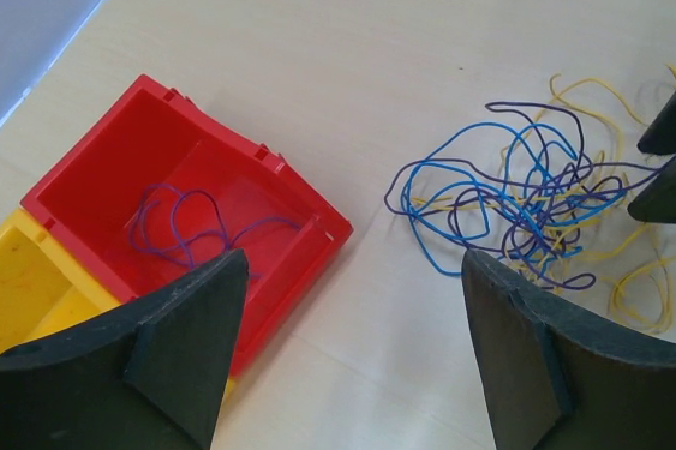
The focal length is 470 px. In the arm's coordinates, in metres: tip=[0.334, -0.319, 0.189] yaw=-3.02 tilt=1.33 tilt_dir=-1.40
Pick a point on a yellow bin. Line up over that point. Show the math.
Yellow bin: pixel (21, 285)
Where the gripper would land: (421, 343)
Offset right in the picture ≈ -0.272 m
Offset up in the picture ≈ 0.041 m
Picture right, in the arm's axes = (cos(yaw), sin(yaw)) = (cos(-3.02), sin(-3.02)) = (-0.993, -0.121)
Picture up, in the arm's axes = (-sin(yaw), cos(yaw)) = (0.121, -0.993)
Move = offset right × picture right + offset up × picture up = -0.272 × (-0.993, -0.121) + 0.041 × (0.121, -0.993) = (0.275, -0.008) m
Target = tip + move = (0.334, -0.319) + (0.275, -0.008) = (0.609, -0.327) m
Distance to move = √(0.275² + (-0.008)²) = 0.275 m
Already lined up (within 0.02 m)? 0.275 ≥ 0.02, so no
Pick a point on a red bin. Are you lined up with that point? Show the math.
Red bin: pixel (105, 171)
Where the gripper would land: (421, 343)
Offset right in the picture ≈ -0.214 m
Offset up in the picture ≈ 0.118 m
Picture right, in the arm's axes = (cos(yaw), sin(yaw)) = (cos(-3.02), sin(-3.02)) = (-0.993, -0.121)
Picture up, in the arm's axes = (-sin(yaw), cos(yaw)) = (0.121, -0.993)
Move = offset right × picture right + offset up × picture up = -0.214 × (-0.993, -0.121) + 0.118 × (0.121, -0.993) = (0.227, -0.091) m
Target = tip + move = (0.334, -0.319) + (0.227, -0.091) = (0.561, -0.410) m
Distance to move = √(0.227² + (-0.091)²) = 0.245 m
Lined up (within 0.02 m)? 0.245 ≥ 0.02, so no
